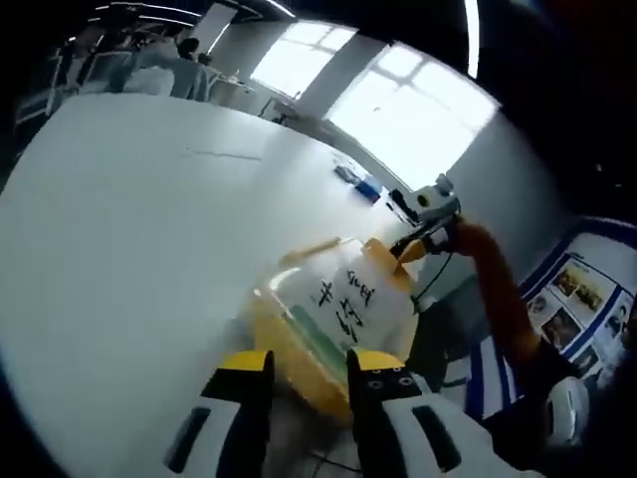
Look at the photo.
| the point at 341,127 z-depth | 94 inches |
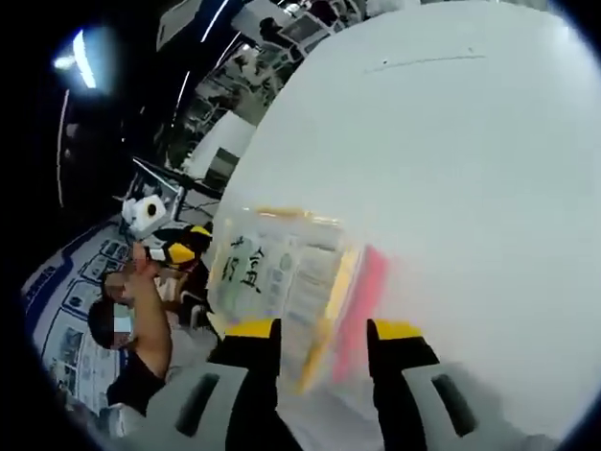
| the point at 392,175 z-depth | 9 inches |
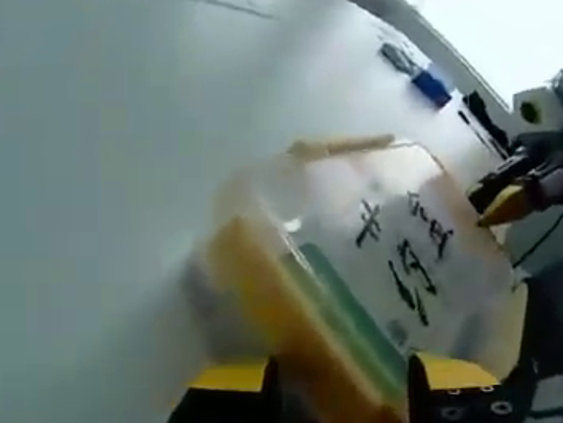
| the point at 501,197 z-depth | 13 inches |
